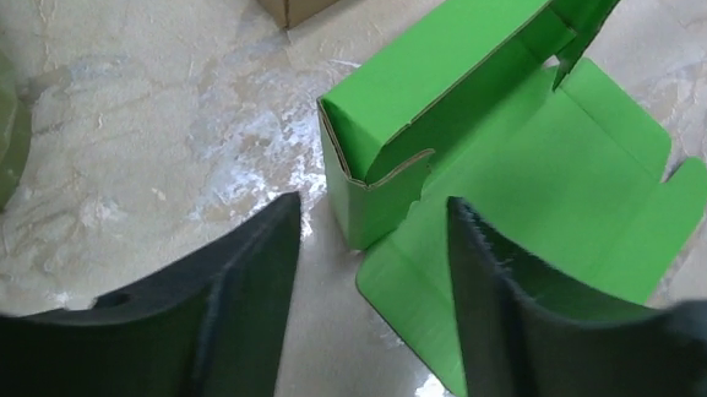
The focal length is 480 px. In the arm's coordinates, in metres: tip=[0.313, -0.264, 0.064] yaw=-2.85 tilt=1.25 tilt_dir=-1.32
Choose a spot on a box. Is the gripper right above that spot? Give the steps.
Box: at (461, 112)
Spot straight below the gripper: (373, 206)
Gap right in the image ≈ 0.044 m
Gap up in the image ≈ 0.057 m
Image right, in the arm's axes = (cos(yaw), sin(yaw)) = (cos(-2.85), sin(-2.85)) = (-0.958, -0.287)
Image up, in the arm's axes = (-sin(yaw), cos(yaw)) = (0.287, -0.958)
Move = gap right * image right + gap up * image up = 0.044 * (-0.958, -0.287) + 0.057 * (0.287, -0.958) = (-0.026, -0.067) m
Target = tip + move = (0.313, -0.264) + (-0.026, -0.067) = (0.287, -0.331) m
Length of the move = sqrt((-0.026)^2 + (-0.067)^2) = 0.072 m
Lined up (within 0.02 m)? 0.072 >= 0.02, so no
